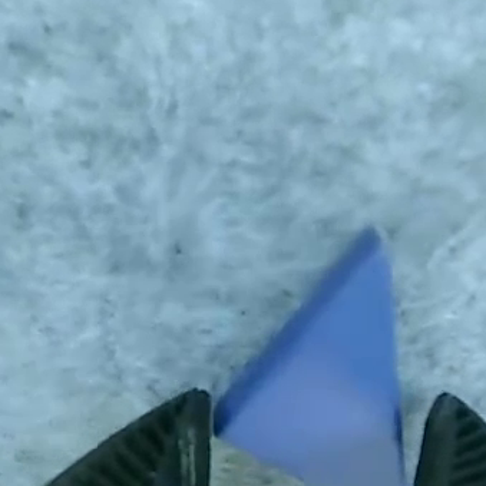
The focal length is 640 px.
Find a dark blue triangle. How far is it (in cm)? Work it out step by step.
Location: (327, 383)
Edge pixels: (229, 387), (397, 377)
Size in pixels = sqrt((397 - 229)^2 + (387 - 377)^2) = 168 px
Actual size ≈ 3.2 cm
Depth = focal length * actual size / size in pixels = 640 * 3.2 / 168 = 12.2 cm
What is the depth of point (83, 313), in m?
0.119
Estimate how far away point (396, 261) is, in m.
0.111
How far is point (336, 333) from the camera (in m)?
0.112
